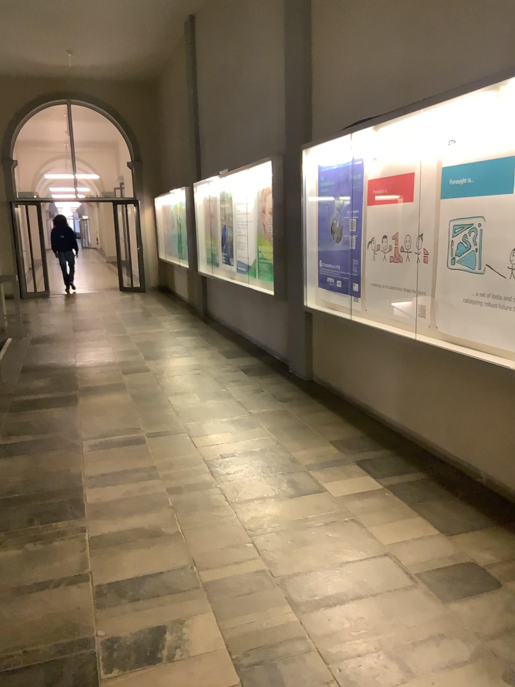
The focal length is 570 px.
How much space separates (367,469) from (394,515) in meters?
0.59

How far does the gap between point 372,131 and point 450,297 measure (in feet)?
4.50

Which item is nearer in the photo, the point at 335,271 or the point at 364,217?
the point at 364,217

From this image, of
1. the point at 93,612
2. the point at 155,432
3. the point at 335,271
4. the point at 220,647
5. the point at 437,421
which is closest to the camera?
the point at 220,647

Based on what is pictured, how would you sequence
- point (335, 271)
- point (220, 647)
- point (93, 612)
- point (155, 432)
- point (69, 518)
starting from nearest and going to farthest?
point (220, 647) < point (93, 612) < point (69, 518) < point (155, 432) < point (335, 271)

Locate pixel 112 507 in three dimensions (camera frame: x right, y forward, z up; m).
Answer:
(-0.79, 3.16, -0.95)

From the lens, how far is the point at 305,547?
2.73 m

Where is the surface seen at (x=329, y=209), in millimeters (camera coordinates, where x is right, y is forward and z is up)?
(603, 4684, 1037)

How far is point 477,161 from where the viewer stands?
10.2 ft

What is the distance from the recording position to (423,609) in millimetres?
2270

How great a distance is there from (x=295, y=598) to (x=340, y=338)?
2899 millimetres

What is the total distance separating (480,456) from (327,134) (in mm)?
2870

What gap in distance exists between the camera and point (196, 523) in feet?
9.78

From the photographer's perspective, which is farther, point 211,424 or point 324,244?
point 324,244

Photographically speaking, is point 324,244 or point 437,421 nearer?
point 437,421

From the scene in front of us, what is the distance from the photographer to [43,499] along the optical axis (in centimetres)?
329

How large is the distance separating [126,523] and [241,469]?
88cm

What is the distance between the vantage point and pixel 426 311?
369 cm

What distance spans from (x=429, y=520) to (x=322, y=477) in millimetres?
737

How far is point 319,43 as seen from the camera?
4.86 meters

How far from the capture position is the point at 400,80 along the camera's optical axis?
3789 millimetres

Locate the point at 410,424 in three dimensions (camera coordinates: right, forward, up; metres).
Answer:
(1.10, 4.07, -0.63)

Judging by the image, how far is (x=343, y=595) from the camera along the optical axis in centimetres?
236
